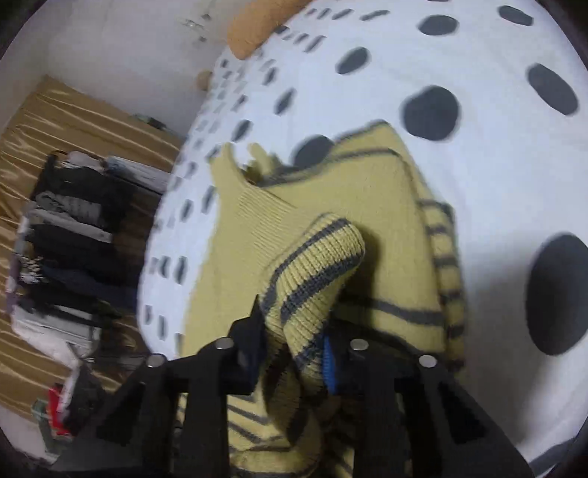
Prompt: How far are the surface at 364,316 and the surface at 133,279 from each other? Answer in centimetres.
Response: Looks like 154 cm.

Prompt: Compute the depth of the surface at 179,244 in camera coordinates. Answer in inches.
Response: The depth is 20 in.

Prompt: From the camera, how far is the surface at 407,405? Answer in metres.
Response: Somewhere near 0.06 m.

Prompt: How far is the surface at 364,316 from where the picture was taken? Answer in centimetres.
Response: That's 11 cm.

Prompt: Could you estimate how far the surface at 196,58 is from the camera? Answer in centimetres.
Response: 137 cm from the camera.

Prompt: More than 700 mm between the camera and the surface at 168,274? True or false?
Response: false

